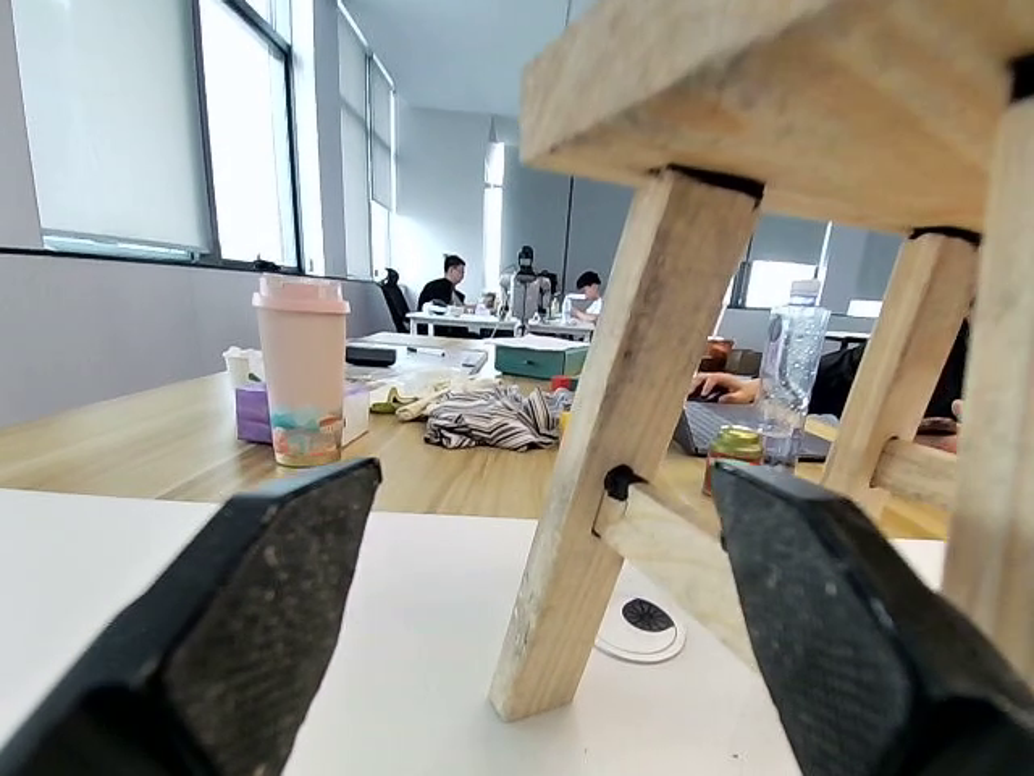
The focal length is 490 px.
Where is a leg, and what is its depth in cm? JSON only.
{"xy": [687, 230], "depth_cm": 13.6}
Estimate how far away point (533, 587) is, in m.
0.18
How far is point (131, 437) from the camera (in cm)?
50.3
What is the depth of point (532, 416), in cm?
62.2
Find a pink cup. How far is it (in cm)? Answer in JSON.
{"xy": [299, 311], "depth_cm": 44.3}
